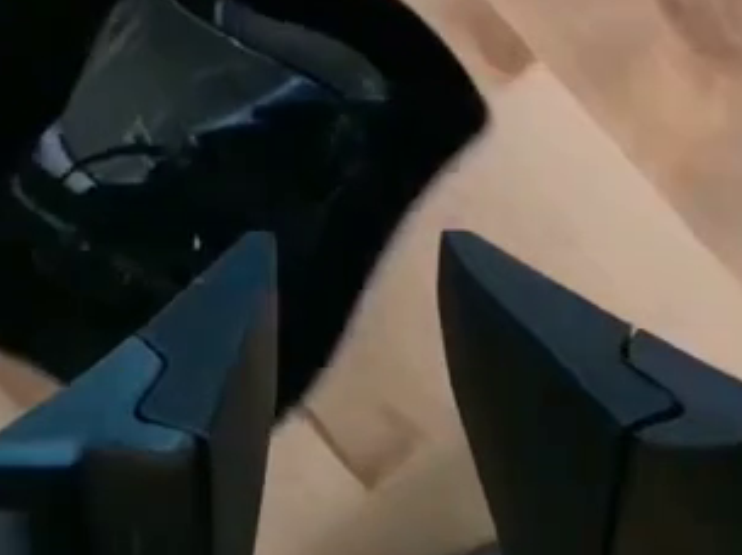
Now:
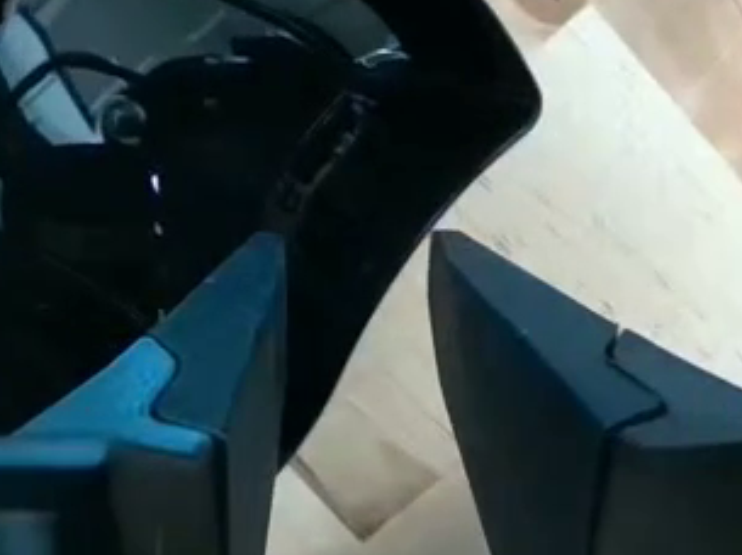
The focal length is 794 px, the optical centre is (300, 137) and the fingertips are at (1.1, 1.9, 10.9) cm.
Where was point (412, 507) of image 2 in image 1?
[413, 463]
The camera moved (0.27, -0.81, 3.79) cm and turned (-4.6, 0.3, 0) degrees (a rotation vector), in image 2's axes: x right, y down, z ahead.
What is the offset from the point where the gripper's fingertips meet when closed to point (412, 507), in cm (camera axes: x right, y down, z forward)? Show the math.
In image 1: (413, 463)
Lens distortion: small
Without the rotation = (413, 463) rotated by (4.6, -0.3, 0) degrees = (406, 391)
Parallax in y = 391 - 507 = -116 px
Pixels from centre = 391 - 137 = 254 px
Depth = (focal length * move down - pixels from centre * move ahead) / parallax = (794 * (-0.81) - 254 * 3.79) / (-116) = (-643.14 - 962.66) / (-116) = -1605.8 / (-116) = 13.8 cm
Right of the camera = (x - centre x) * depth / focal length = (412 - 300) * 13.8 / 794 = 1.9 cm
Down from the camera = (y - centre y) * depth / focal length = (507 - 137) * 13.8 / 794 = 6.4 cm
From the fingertips = (right, down, depth) - fingertips = (1.9, 6.4, 13.8) - (1.1, 1.9, 10.9) = (0.8, 4.5, 2.9) cm
Would the fingertips close on that exact spot? no
